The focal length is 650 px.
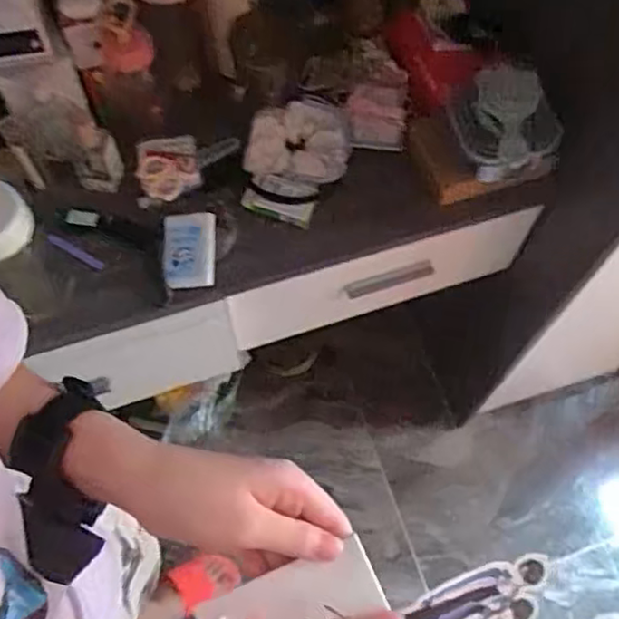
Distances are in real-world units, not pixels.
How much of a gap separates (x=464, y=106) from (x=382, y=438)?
2.760 ft

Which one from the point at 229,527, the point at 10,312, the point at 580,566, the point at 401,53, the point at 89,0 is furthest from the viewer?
the point at 580,566

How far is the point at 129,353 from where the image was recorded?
72.3 cm

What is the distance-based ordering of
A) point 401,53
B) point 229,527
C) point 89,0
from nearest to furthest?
point 229,527
point 89,0
point 401,53

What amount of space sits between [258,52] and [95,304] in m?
0.328

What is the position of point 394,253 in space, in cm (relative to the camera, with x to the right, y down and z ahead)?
(10.2, -6.7, 76.9)

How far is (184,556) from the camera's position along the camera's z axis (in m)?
1.232

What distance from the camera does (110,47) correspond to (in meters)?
0.678

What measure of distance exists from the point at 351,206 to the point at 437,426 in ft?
2.519

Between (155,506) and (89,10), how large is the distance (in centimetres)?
53.5

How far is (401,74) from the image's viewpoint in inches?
30.72

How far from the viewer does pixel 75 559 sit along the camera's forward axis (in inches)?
14.79

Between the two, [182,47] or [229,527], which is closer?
[229,527]

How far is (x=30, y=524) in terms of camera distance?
0.372m

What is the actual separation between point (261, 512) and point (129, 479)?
2.90 inches

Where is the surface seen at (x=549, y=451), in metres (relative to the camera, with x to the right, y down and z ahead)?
(0.525, 0.310, 1.403)

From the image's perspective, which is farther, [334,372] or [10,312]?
[334,372]

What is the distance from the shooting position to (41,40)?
2.222ft

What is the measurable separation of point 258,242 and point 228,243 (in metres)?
0.035

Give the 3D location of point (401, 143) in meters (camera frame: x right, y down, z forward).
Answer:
(0.111, -0.200, 0.769)

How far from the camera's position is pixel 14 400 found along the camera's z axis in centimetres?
38.1

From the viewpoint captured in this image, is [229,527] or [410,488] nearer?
[229,527]

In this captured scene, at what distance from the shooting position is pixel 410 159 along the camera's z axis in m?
0.767
